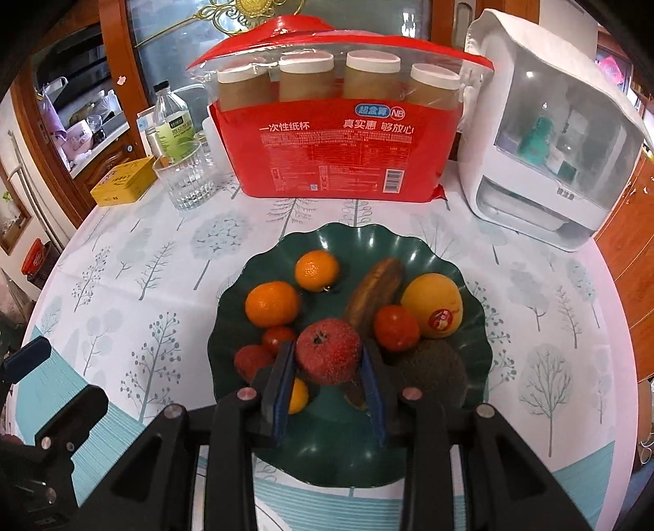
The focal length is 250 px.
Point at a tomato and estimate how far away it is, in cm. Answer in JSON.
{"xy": [395, 328], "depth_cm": 16.2}
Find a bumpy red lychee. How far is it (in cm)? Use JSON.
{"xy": [329, 351], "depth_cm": 10.6}
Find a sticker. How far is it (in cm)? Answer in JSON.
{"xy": [441, 320], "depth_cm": 17.6}
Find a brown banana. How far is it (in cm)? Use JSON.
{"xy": [374, 292], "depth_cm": 19.6}
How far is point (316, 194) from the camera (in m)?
0.32
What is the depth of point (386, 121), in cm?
21.1
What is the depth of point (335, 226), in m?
0.26
